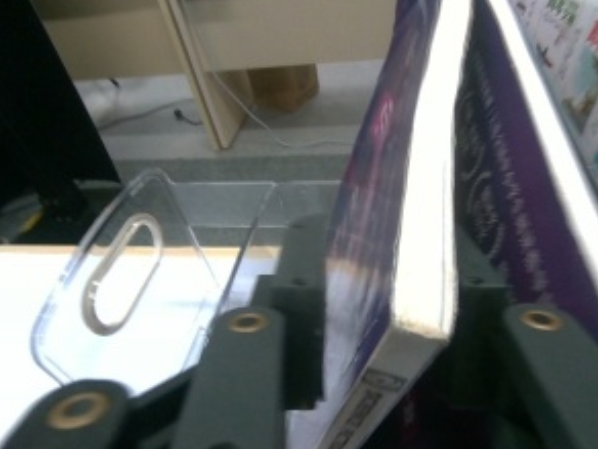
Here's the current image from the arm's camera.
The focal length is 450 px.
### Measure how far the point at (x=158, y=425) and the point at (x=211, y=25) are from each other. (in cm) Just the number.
160.0

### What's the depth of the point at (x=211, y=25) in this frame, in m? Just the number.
1.486

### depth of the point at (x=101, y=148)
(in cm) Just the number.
139.4

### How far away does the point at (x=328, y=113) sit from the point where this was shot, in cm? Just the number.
189.2

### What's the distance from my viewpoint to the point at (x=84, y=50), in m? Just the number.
1.630

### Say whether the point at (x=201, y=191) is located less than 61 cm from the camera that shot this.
yes

